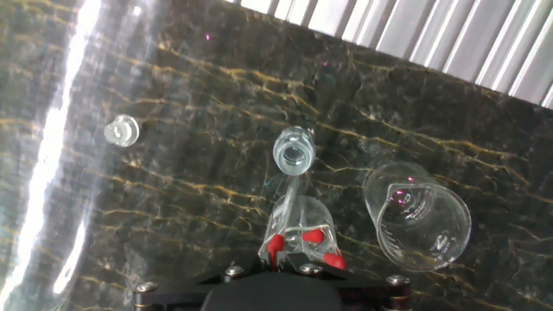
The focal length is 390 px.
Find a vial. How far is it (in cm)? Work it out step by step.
Location: (295, 145)
Endpoints: (273, 150), (314, 150)
Span in pixels = 314 − 273 = 41 px
Real span ≈ 4.2 cm
Distance = focal length × real span ÷ span in pixels = 390 × 4.2 ÷ 41 = 40.0 cm
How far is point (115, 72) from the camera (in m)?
0.455
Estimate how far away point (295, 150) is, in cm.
39.2
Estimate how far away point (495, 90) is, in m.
0.430
